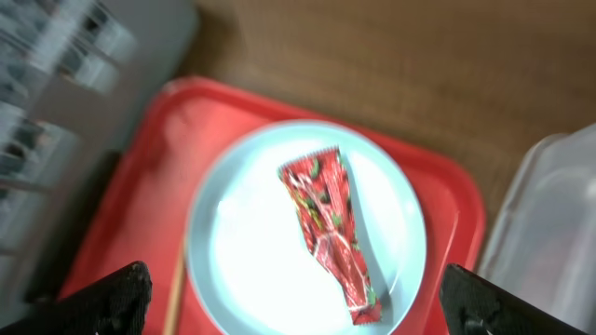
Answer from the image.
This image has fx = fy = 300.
Q1. Is the wooden stick at (172, 312) sitting left or right of the fingertips?
A1. Left

Q2. how far are the fingertips from the red tray at (203, 113)?
A2. 9.0 in

Q3. I need to know whether the plate at (267, 292) is less than 3 in from the hand's fingertips.
A3. No

Q4. Project the fingertip-to-wooden stick at (172, 312) vector onto the approach axis: how long is it?
A4. 4.2 in

Q5. In the wrist-mounted camera's frame, is an up or a down shift needed to point at the wooden stick at (172, 312)?
A5. Down

